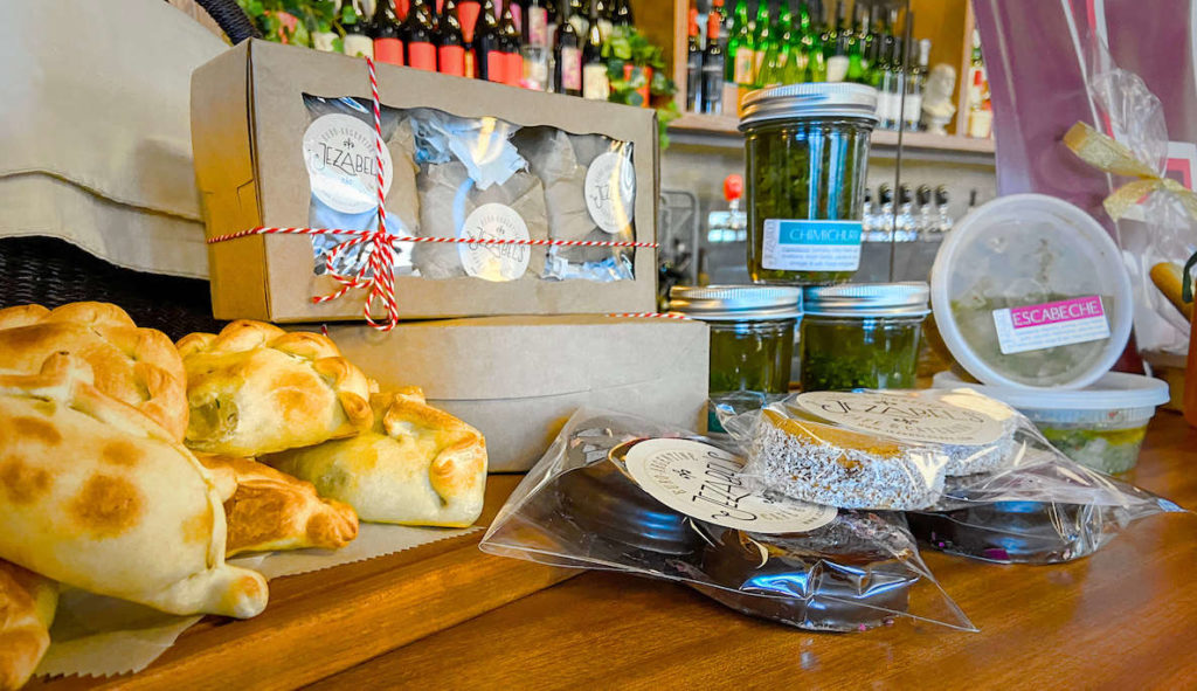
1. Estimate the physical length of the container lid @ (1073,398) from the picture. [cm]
Looks like 12cm.
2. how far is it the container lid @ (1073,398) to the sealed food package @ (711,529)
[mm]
Looks like 249mm.
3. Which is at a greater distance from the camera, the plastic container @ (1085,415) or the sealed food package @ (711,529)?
The plastic container, it's more distant.
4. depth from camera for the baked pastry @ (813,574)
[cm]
Roughly 27cm.
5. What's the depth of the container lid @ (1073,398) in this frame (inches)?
Close to 17in.
